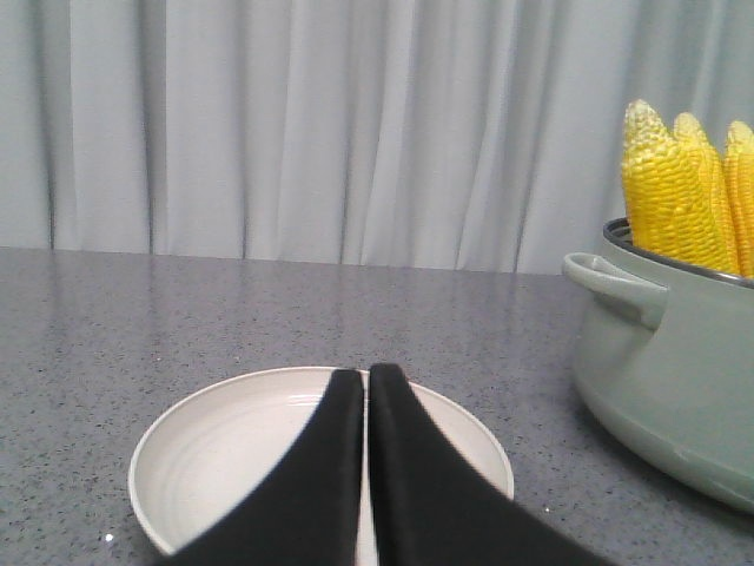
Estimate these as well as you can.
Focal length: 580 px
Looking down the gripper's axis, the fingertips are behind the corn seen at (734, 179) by thirty-three centimetres.
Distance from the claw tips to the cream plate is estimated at twenty-four centimetres.
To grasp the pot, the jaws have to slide right.
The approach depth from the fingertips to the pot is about eighteen centimetres.
